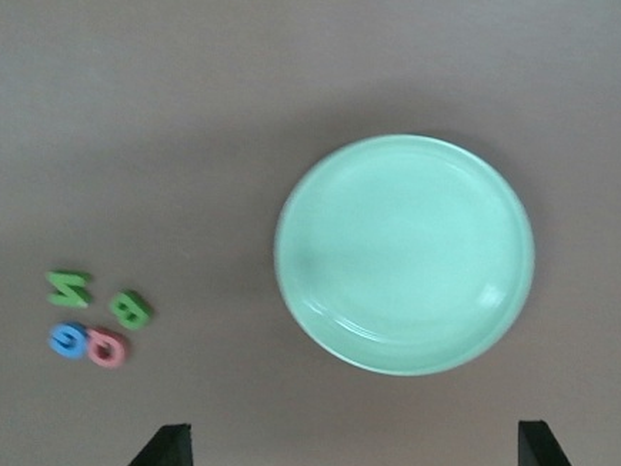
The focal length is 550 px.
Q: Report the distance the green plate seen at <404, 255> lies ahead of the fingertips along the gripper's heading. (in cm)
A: 29.2
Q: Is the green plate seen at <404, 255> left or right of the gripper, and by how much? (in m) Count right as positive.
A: +0.024
